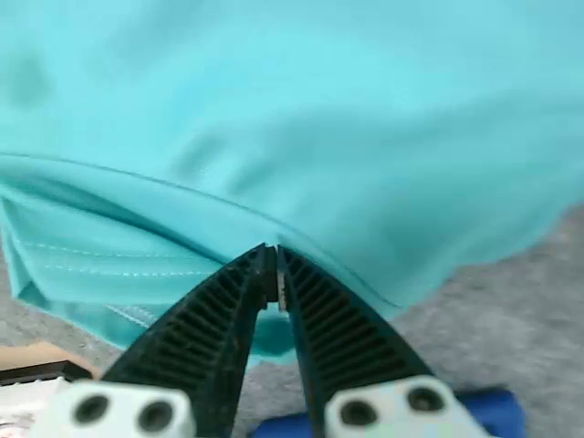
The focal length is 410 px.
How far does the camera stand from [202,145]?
0.390 feet

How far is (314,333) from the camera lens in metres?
0.096

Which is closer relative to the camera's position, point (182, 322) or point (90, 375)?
point (182, 322)

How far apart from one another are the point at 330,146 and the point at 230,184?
32 millimetres

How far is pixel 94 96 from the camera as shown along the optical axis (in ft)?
0.389

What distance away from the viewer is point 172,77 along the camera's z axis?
11.3 centimetres

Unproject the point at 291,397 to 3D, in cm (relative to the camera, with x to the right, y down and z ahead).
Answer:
(0.2, 8.4, 19.0)

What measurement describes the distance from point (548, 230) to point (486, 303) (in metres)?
0.034

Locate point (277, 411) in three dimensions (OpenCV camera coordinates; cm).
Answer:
(-0.4, 9.4, 19.8)

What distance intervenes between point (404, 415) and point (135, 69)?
0.105 meters

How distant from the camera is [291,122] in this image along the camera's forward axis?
11.2 centimetres

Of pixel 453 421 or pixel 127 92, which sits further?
pixel 127 92

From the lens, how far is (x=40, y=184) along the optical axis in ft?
0.439

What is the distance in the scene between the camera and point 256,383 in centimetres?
18.8

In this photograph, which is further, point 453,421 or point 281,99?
point 281,99

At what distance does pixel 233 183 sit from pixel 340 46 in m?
0.048

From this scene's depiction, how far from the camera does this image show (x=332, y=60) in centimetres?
10.5
